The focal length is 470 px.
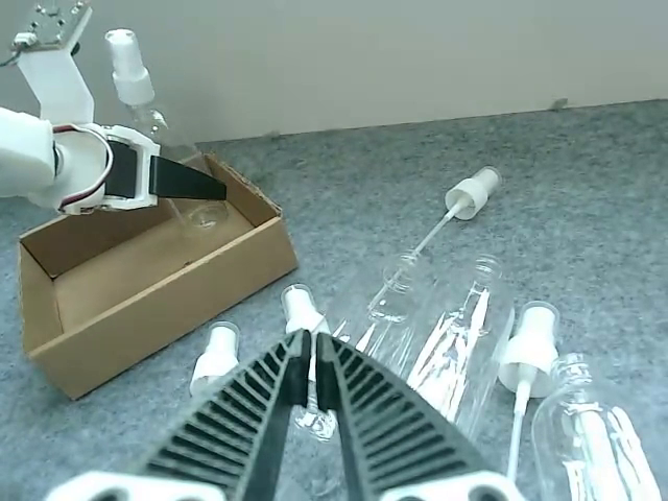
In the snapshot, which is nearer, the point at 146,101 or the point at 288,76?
the point at 146,101

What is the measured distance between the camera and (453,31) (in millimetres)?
376

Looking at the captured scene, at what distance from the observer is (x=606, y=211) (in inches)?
11.18

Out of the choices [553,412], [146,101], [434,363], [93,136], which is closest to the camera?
[553,412]

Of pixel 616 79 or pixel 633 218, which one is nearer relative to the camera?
pixel 633 218

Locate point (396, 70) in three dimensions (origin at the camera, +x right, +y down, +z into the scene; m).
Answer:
(0.043, -0.157, 0.409)

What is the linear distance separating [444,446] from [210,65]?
45.2cm

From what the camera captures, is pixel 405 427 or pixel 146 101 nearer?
pixel 405 427

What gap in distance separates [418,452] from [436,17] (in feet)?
1.204

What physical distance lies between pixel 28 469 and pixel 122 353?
0.228 feet

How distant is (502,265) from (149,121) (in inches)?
9.69

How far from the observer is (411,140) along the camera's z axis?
0.408 metres

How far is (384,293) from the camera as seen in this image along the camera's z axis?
0.897 feet

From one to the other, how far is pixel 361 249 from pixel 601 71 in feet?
0.789

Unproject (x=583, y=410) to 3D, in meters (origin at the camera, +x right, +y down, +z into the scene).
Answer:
(0.098, 0.066, 0.195)

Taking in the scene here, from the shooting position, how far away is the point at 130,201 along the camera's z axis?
275mm

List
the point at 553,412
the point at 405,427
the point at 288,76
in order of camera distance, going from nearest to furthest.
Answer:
the point at 405,427
the point at 553,412
the point at 288,76

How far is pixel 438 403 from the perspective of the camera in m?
0.212

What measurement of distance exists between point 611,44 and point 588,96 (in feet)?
0.137

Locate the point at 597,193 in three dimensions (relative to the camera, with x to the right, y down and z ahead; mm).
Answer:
(159, -36, 298)

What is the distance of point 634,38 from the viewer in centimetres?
34.4

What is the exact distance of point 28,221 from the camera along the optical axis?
46.0 cm

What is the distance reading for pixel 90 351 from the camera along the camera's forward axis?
9.94 inches
